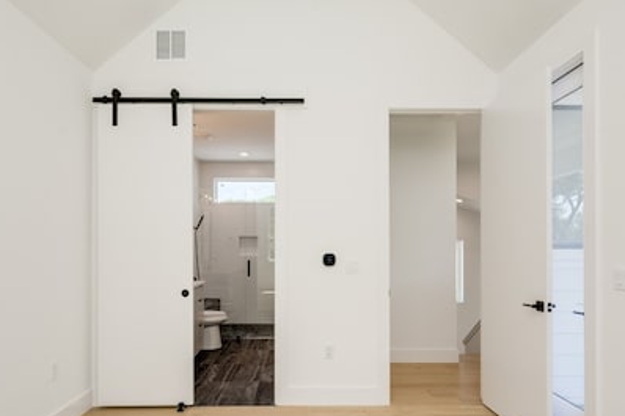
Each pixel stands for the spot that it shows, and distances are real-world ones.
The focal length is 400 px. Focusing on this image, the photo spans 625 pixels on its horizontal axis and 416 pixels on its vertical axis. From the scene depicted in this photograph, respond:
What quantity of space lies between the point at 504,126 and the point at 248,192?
4427 millimetres

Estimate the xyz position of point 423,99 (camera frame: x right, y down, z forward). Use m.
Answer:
(0.83, -0.80, 3.13)

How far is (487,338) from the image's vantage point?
289 centimetres

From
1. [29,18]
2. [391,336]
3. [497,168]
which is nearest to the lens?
[29,18]

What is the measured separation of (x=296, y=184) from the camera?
305 centimetres

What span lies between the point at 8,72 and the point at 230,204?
150 inches

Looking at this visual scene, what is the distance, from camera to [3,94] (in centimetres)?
218

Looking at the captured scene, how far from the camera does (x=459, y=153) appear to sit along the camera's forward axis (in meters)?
6.32

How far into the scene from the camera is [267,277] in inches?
219

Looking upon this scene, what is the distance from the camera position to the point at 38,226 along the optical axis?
2.38 metres

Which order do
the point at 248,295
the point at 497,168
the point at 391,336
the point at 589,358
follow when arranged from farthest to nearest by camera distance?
the point at 248,295, the point at 391,336, the point at 497,168, the point at 589,358

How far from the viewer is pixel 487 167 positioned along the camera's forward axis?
3.04 m

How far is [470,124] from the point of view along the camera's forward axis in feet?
16.5

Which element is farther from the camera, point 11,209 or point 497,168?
point 497,168

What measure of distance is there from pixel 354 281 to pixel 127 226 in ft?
5.69

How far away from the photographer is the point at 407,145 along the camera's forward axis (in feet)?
14.4

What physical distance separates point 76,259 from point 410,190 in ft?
10.4

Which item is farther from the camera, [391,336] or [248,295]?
[248,295]

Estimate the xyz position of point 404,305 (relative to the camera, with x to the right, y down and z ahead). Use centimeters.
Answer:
(98, 106, 420)

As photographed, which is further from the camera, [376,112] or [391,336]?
[391,336]

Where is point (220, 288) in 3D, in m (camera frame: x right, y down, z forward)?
(-1.33, 1.18, 5.67)

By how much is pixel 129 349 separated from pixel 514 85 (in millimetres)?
3276

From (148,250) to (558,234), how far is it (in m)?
2.98
